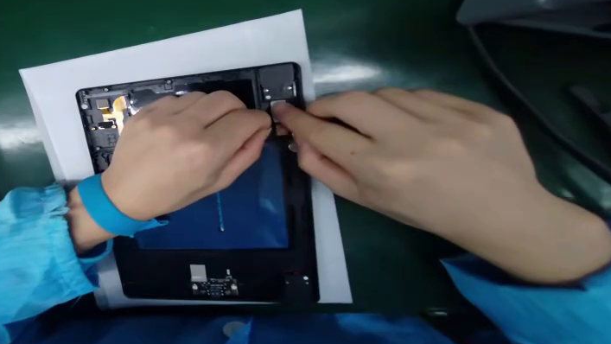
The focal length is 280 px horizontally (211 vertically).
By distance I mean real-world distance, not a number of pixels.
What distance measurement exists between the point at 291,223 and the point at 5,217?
203 millimetres

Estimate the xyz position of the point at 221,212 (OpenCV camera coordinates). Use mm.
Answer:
(-59, 43, 223)

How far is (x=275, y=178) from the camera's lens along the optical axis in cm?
22.5

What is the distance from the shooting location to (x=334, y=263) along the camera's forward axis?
261mm

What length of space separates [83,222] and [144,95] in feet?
0.41

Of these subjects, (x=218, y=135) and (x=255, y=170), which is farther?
(x=255, y=170)

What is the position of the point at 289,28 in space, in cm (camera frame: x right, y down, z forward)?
(-0.5, -11.9, 18.1)

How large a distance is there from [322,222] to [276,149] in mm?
77

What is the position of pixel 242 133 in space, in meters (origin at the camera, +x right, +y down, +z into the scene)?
(-0.029, -0.026, 0.152)

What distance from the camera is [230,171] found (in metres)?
0.18

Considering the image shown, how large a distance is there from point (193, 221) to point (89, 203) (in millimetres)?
89

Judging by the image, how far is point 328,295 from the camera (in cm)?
26.8

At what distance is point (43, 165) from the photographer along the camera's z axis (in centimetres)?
17.2

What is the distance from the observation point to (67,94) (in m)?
0.15

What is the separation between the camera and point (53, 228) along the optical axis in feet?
0.46

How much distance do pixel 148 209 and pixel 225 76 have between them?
12.9 cm

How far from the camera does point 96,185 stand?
0.502 feet

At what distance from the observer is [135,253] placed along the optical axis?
0.22 meters

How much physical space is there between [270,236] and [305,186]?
58mm
